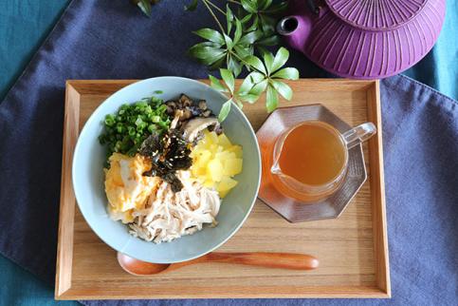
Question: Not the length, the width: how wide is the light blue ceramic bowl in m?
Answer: ~0.184 m

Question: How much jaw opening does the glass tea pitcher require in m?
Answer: ~0.078 m

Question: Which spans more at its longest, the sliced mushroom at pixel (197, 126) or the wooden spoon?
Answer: the wooden spoon

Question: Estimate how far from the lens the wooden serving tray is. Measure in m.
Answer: ~0.786 m

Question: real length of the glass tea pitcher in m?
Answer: ~0.116 m

